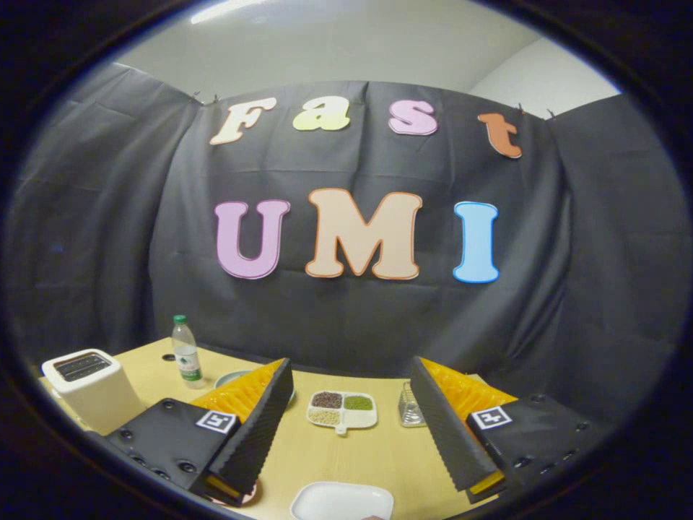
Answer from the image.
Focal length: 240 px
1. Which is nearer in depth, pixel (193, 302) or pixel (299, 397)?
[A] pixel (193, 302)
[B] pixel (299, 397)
[B] pixel (299, 397)
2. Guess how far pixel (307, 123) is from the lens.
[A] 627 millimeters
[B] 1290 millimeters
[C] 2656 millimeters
[A] 627 millimeters
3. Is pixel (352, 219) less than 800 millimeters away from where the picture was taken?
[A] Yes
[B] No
[A] Yes
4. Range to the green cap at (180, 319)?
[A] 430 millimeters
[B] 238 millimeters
[A] 430 millimeters
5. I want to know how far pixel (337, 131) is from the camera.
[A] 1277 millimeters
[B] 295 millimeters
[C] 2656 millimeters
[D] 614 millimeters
[D] 614 millimeters
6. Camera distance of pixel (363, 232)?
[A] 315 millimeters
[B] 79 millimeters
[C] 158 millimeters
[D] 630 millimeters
[D] 630 millimeters
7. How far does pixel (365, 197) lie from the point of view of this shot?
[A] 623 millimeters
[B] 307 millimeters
[A] 623 millimeters
